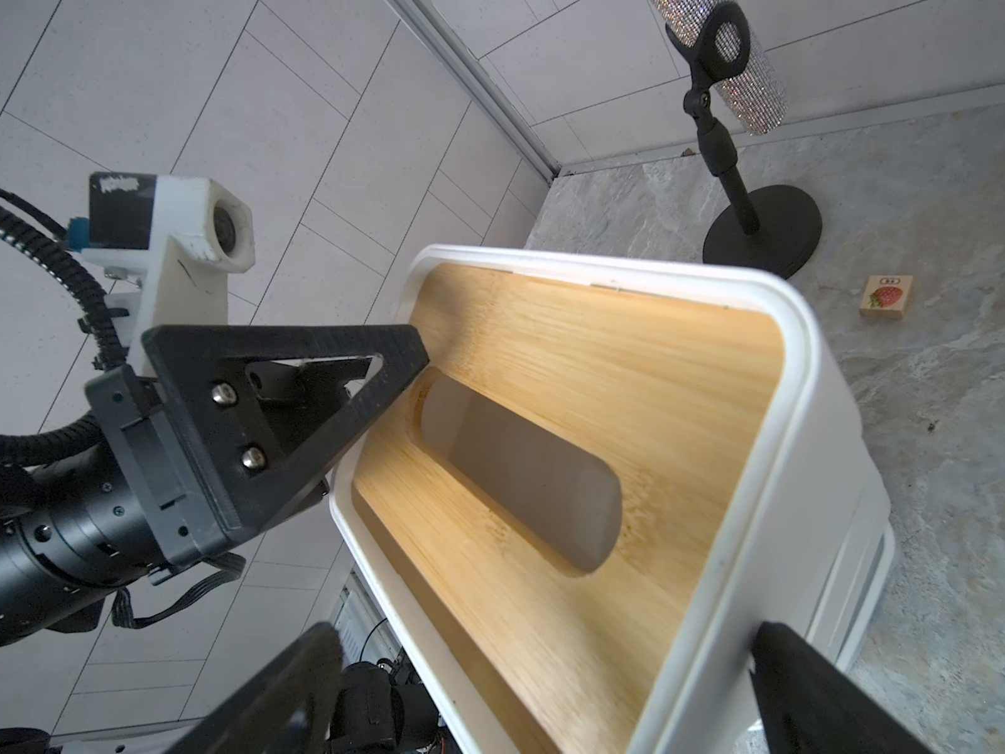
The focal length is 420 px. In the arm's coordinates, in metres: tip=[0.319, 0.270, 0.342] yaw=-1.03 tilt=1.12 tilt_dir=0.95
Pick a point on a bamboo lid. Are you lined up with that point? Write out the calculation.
Bamboo lid: at (583, 340)
Where the gripper would land, going straight down: (589, 643)
Gap right in the picture ≈ 0.010 m
Gap up in the picture ≈ 0.075 m
Picture right, in the arm's axes = (cos(yaw), sin(yaw)) = (cos(-1.03), sin(-1.03)) = (0.515, -0.857)
Picture up, in the arm's axes = (-sin(yaw), cos(yaw)) = (0.857, 0.515)
Move = gap right × picture right + gap up × picture up = 0.010 × (0.515, -0.857) + 0.075 × (0.857, 0.515) = (0.069, 0.030) m
Target = tip + move = (0.319, 0.270) + (0.069, 0.030) = (0.388, 0.300) m
Length of the move = √(0.069² + 0.030²) = 0.075 m
Lined up (within 0.02 m)? 0.075 ≥ 0.02, so no
